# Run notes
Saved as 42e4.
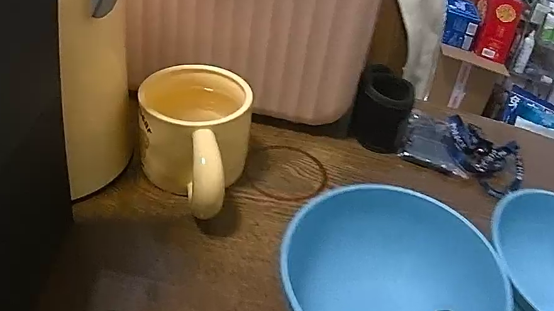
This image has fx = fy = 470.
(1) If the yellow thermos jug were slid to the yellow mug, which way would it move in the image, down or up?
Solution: Down
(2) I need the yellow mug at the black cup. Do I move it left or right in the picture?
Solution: Right
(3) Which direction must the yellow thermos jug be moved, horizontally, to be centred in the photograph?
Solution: Right
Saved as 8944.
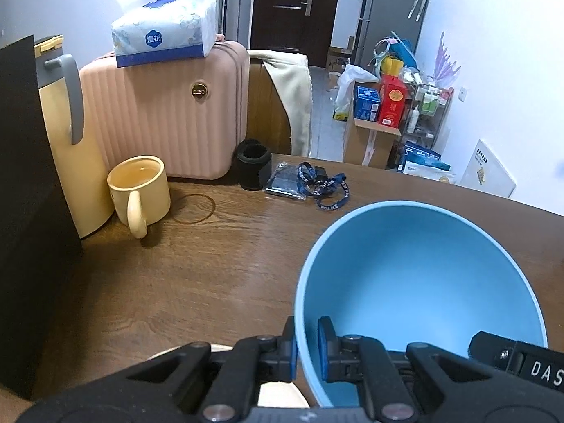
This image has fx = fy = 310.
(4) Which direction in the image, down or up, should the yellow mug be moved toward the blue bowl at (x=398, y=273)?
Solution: Down
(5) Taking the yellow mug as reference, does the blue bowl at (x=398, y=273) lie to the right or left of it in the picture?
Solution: Right
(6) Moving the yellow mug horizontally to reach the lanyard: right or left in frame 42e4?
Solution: Right
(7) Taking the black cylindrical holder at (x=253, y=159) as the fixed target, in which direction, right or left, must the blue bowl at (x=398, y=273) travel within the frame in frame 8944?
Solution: Left
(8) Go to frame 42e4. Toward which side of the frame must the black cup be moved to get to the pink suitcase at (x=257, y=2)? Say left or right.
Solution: Left
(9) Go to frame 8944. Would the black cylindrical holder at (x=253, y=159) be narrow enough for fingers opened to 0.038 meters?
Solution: No
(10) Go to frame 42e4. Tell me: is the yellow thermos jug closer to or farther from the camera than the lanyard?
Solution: Closer
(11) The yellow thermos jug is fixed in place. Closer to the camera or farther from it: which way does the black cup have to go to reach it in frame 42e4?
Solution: Closer
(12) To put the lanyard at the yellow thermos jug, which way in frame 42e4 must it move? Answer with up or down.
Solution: Up
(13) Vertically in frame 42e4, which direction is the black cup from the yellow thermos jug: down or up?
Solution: Down
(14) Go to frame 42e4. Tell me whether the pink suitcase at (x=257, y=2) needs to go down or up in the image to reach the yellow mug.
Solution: Down
